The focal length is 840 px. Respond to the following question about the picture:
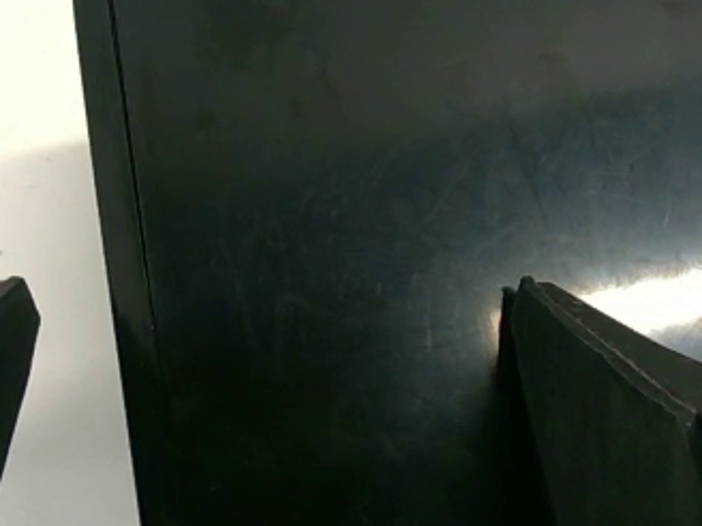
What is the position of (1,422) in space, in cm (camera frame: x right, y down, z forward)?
(-5.7, 2.6, 13.5)

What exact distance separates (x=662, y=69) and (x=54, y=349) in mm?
266

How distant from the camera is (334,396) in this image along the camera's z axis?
0.156 meters

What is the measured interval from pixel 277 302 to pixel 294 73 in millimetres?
46

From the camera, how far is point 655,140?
0.521ft

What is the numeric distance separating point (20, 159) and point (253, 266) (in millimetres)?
234

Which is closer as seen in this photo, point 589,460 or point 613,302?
point 589,460

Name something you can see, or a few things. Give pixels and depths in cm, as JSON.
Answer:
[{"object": "black boxy cabinet", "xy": [471, 112], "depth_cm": 16.1}]

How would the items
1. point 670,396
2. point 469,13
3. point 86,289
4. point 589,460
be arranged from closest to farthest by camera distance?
1. point 670,396
2. point 589,460
3. point 469,13
4. point 86,289

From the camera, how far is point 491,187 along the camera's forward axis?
15.9 cm

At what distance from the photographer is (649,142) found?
15.9 cm

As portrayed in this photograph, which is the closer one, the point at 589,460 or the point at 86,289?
the point at 589,460

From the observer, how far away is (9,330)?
0.138 m

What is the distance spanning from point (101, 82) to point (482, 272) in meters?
0.086

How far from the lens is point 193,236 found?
0.531 ft

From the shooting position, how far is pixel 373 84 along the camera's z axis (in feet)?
0.536

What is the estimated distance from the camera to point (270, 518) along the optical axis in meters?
0.154

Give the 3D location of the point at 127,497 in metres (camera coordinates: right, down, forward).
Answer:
(-0.088, 0.091, 0.332)
